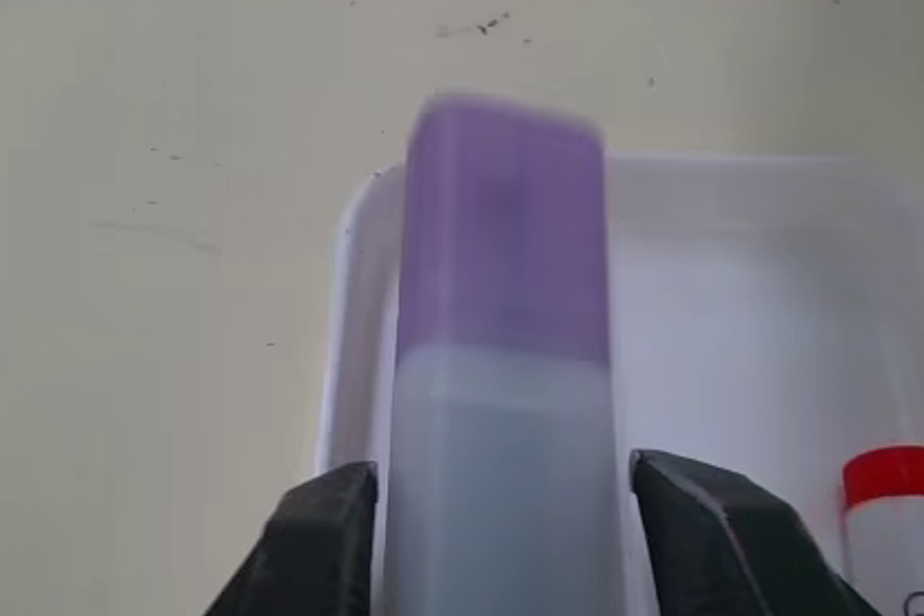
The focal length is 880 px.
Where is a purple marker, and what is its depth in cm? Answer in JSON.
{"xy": [501, 532], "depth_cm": 9.1}
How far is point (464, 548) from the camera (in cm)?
9.0
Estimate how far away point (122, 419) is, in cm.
12.4
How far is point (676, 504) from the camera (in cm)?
8.3
